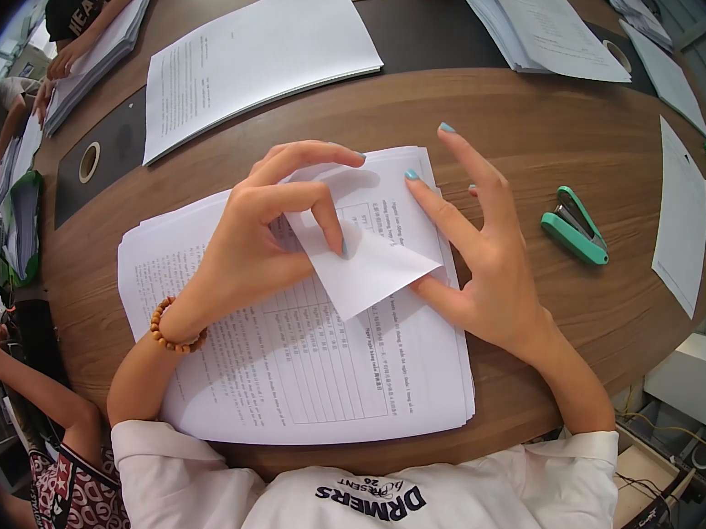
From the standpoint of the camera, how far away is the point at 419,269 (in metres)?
0.174

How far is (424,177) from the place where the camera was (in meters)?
0.194

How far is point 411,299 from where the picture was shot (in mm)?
190

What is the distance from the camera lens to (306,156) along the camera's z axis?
16.5 centimetres

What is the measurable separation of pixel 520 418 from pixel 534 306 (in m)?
0.167

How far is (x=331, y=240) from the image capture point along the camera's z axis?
166 mm

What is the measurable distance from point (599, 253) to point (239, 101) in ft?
1.349

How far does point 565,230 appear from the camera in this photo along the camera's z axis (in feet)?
0.683

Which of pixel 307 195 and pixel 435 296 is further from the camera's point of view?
pixel 435 296

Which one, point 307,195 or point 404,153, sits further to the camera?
point 404,153

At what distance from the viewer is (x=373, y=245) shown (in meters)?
0.178

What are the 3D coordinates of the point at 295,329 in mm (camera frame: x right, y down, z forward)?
(-42, 46, 197)

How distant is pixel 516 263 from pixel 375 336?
0.351 feet

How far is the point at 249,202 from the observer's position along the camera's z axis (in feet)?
0.455

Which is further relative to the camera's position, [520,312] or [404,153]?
[404,153]

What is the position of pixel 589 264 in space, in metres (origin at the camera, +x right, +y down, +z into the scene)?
(0.250, -0.002, 0.221)

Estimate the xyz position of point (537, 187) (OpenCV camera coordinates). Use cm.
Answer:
(18.2, -7.8, 22.9)

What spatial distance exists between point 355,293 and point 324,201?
2.26 inches

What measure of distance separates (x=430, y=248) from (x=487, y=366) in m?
0.141

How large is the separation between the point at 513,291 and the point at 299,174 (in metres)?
0.169

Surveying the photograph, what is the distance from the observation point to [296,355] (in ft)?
0.649
